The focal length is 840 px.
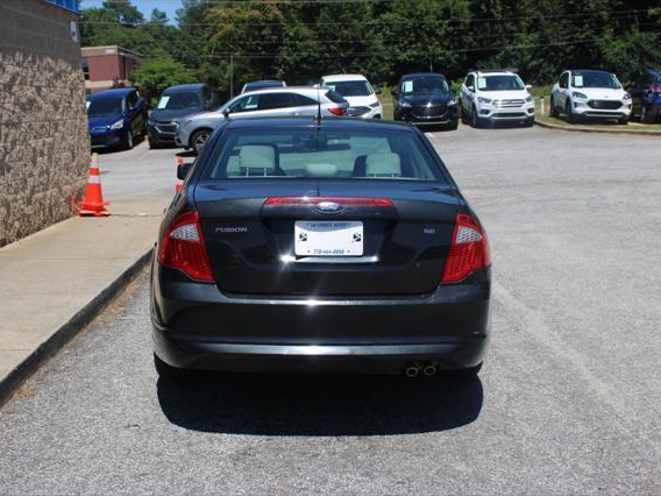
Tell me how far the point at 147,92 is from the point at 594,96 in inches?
2051

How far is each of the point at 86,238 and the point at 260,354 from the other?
6130 mm

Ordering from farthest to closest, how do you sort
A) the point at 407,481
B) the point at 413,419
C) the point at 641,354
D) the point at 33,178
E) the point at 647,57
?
the point at 647,57 → the point at 33,178 → the point at 641,354 → the point at 413,419 → the point at 407,481

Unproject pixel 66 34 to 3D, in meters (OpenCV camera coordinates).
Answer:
(-3.60, -2.91, 11.40)

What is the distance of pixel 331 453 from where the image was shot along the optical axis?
411 cm

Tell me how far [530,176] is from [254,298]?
1196 cm

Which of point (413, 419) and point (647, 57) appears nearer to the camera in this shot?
point (413, 419)

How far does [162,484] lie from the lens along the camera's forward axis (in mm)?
3754

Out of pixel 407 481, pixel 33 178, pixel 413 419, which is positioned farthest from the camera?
pixel 33 178

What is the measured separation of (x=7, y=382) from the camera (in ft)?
15.7

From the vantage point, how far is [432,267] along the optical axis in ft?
13.4

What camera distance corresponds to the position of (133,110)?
2639 cm

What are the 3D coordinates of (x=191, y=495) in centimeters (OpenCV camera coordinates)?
(-61, 108, 365)

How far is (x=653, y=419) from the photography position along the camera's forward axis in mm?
4524

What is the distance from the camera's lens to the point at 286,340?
4.01 m

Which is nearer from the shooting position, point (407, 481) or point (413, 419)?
point (407, 481)

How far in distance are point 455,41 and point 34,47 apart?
68750 mm

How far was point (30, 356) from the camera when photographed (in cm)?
521

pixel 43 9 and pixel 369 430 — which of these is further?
pixel 43 9

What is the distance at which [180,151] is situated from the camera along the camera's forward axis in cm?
2349

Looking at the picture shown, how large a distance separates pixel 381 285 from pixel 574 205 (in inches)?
337

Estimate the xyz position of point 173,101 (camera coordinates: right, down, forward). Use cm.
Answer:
(-486, -454, 2596)

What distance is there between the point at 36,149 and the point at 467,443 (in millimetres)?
7487
